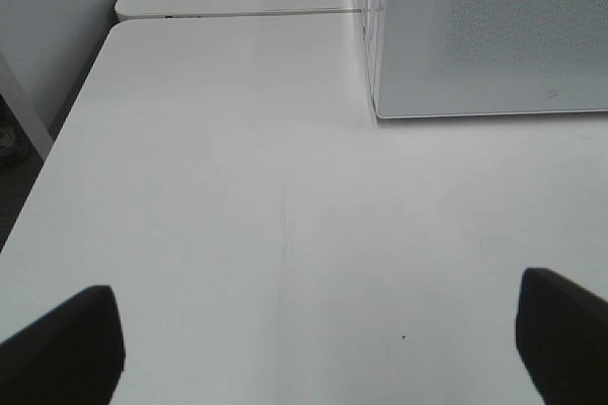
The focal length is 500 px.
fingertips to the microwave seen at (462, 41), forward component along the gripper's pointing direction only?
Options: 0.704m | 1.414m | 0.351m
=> 0.351m
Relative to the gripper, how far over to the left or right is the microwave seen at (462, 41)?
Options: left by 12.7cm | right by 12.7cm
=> right by 12.7cm
